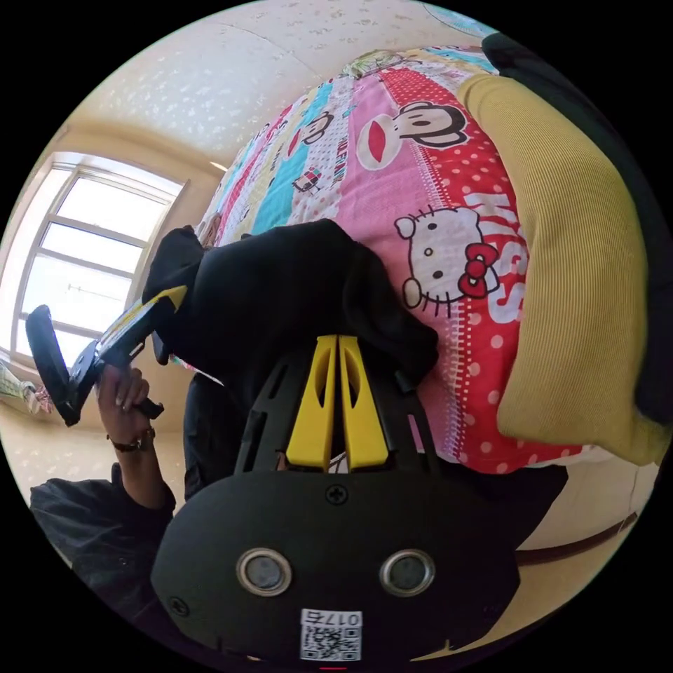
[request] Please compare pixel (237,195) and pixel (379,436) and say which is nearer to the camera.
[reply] pixel (379,436)
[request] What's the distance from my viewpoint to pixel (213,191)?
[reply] 1.290 m
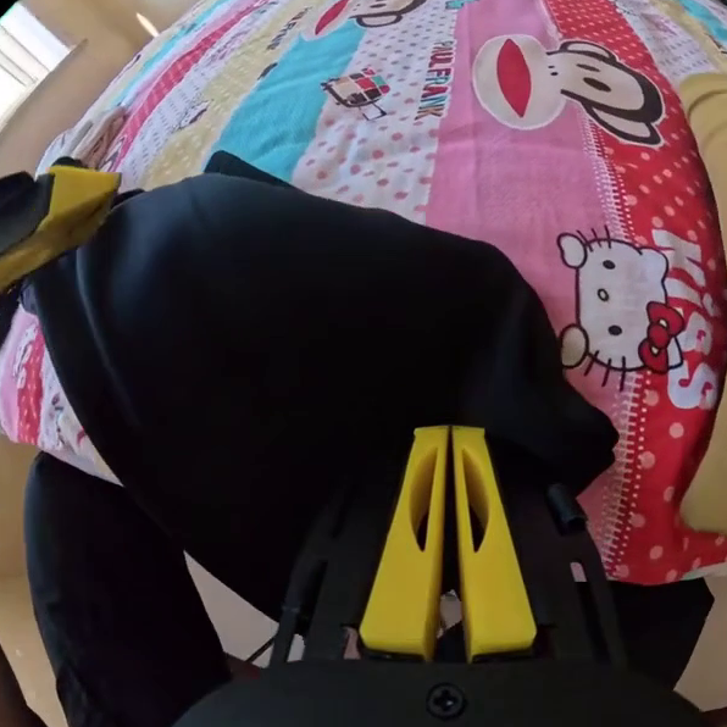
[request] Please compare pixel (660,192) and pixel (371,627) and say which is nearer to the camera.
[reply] pixel (371,627)
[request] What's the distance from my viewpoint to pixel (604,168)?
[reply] 0.180 m
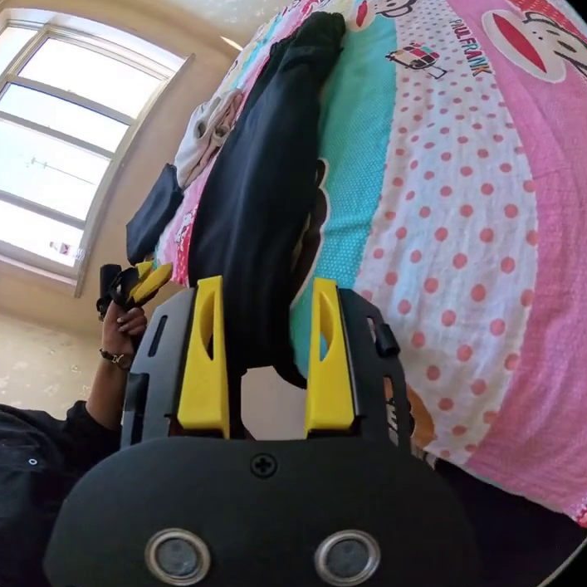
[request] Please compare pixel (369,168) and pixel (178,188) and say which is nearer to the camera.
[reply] pixel (369,168)
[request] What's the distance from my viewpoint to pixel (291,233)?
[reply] 0.217 m
